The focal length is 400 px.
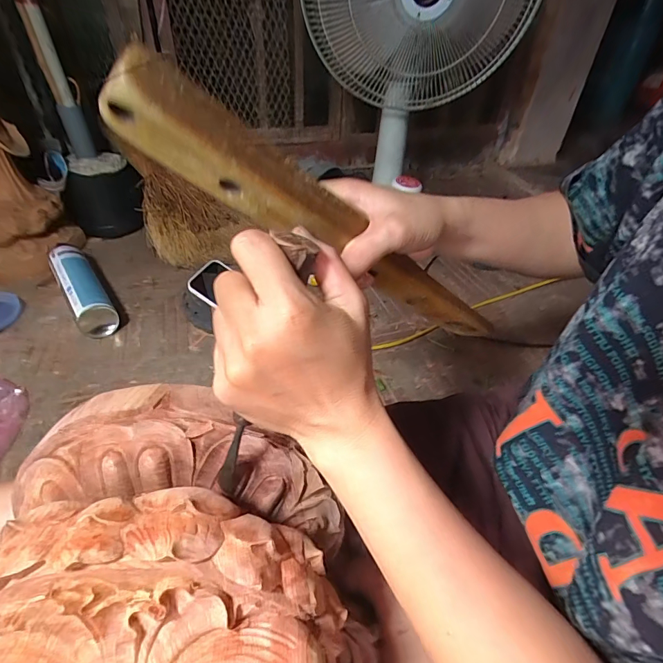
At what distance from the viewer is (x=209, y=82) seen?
99.0 centimetres

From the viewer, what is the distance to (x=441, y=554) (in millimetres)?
199

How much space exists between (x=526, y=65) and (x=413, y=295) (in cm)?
137.5

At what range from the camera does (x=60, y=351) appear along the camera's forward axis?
686 millimetres

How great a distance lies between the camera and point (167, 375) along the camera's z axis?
0.645 metres

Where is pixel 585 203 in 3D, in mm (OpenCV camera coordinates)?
(205, -104, 324)

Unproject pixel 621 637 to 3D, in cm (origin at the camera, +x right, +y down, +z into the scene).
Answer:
(13.6, 14.3, 18.8)

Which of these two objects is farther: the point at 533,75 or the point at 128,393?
the point at 533,75

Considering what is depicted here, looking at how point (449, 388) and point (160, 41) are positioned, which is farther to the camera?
point (160, 41)

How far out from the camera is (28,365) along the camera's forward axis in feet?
2.167

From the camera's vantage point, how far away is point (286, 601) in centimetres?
23.2

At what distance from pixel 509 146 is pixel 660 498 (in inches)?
60.13

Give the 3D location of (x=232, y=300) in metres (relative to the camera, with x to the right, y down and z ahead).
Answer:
(-0.049, -0.015, 0.200)

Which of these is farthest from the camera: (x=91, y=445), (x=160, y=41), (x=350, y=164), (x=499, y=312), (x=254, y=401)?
(x=350, y=164)

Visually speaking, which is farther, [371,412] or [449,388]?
[449,388]

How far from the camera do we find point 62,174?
2.930ft

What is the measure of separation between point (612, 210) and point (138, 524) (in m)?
0.385

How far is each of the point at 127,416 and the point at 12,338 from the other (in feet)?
2.027

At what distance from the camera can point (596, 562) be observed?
19.9 cm

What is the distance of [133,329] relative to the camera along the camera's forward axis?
0.735 metres

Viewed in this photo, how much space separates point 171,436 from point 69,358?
52.3cm

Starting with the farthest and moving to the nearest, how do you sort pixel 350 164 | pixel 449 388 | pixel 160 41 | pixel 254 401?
pixel 350 164
pixel 160 41
pixel 449 388
pixel 254 401

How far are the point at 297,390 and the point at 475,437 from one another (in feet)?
0.836
